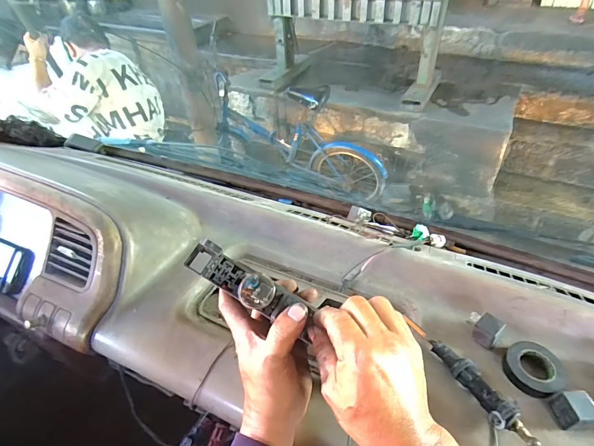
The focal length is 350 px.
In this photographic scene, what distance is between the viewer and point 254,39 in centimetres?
263.9

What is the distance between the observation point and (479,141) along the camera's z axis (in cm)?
163.5

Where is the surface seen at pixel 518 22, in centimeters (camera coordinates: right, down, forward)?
(132.3, -119.5, 200.0)

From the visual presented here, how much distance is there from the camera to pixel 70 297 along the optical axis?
0.477m

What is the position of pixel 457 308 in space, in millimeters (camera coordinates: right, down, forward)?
(213, 112, 447)

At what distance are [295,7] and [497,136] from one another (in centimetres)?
123.4

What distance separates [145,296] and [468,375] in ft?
1.358

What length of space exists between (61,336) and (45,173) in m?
0.289

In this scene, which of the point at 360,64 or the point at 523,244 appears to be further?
the point at 360,64

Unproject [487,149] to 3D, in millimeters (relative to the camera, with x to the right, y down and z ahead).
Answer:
(928, -355, 1639)

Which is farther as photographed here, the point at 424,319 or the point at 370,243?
the point at 370,243

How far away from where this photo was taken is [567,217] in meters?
1.653

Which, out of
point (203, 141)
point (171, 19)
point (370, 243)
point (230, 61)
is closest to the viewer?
point (370, 243)

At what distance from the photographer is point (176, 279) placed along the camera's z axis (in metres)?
0.507

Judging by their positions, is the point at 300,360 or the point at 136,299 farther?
the point at 136,299

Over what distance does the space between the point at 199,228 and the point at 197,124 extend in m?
1.578

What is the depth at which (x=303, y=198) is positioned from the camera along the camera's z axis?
67.2 cm

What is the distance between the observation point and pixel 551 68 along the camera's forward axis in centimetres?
193.5

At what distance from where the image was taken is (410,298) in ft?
1.512

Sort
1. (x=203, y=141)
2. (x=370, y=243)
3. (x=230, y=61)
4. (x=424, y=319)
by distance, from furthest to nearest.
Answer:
(x=230, y=61) → (x=203, y=141) → (x=370, y=243) → (x=424, y=319)

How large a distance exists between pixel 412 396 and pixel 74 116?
4.804ft

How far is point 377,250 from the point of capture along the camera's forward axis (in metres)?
0.492

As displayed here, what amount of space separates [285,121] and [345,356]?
6.538ft
